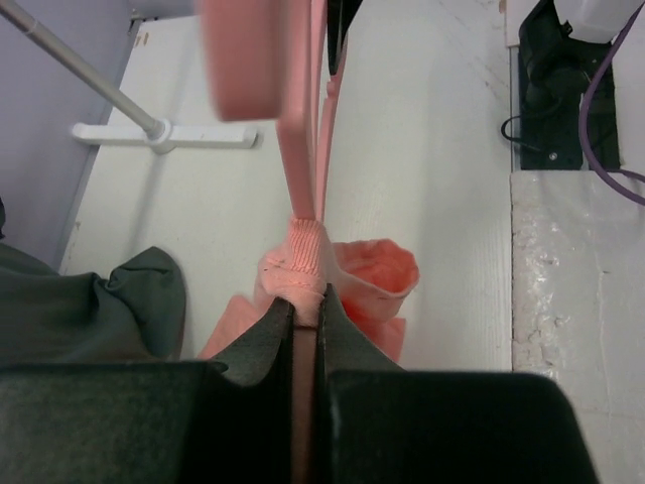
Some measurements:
Input: depth of point x=202, y=182
Answer in cm. No need to be exact.
Output: 64 centimeters
Input: the depth at point x=303, y=315? Answer in cm. No need to be exact.
Output: 12 centimeters
Input: If I'm looking through this camera, how far away is point x=579, y=185? Answer in cm. No need to be exact.
Output: 49 centimeters
Input: How far is point x=396, y=168 from where the picture was taken? Answer in cm. No need to be exact.
Output: 56 centimeters
Input: Please verify whether the lens is less than 100 centimeters from point x=475, y=344. (Y/N)
Output: Y
Input: What's the length of the vector from point x=475, y=344 to point x=544, y=259? Answer in cm. No need to be exact.
Output: 13 centimeters
Input: Estimate the camera's range to point x=232, y=144. Answer in cm. No need to be exact.
Output: 64 centimeters
